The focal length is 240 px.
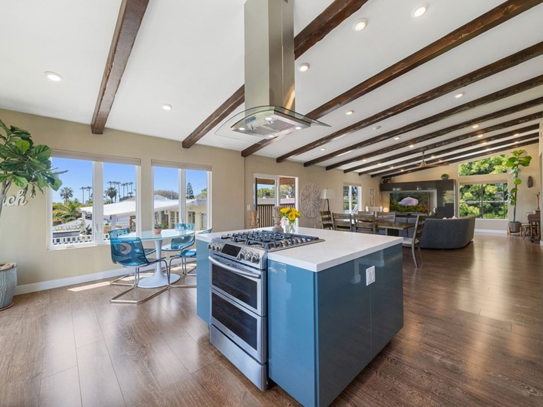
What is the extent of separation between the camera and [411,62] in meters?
2.75

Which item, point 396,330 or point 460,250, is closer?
point 396,330

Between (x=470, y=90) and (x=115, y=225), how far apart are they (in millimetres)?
6409

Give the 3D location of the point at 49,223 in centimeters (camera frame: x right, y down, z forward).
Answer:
(-321, 28, 383)

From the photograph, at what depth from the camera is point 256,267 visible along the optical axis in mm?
1548

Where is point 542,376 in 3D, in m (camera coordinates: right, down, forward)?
(1.86, 1.18, 1.52)

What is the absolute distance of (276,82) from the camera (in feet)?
6.58

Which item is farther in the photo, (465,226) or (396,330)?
(465,226)

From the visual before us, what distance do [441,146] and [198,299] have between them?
7.60 meters

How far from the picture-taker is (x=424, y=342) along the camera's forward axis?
1.98 meters

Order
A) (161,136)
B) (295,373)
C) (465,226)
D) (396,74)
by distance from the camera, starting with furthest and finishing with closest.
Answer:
(465,226) → (161,136) → (396,74) → (295,373)

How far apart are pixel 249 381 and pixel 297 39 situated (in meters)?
2.92

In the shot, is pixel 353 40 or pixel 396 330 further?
pixel 353 40

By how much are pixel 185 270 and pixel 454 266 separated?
481 centimetres

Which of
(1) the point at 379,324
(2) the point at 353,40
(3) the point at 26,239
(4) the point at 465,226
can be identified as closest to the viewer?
(1) the point at 379,324

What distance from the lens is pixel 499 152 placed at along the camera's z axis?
797 cm

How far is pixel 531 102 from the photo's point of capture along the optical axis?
436cm

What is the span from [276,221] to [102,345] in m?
1.86

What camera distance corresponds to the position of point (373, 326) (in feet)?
5.58

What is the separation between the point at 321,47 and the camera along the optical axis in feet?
8.36

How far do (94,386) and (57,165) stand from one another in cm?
338

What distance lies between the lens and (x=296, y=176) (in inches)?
290

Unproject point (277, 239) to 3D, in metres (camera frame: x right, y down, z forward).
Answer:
(0.06, 0.27, 1.84)
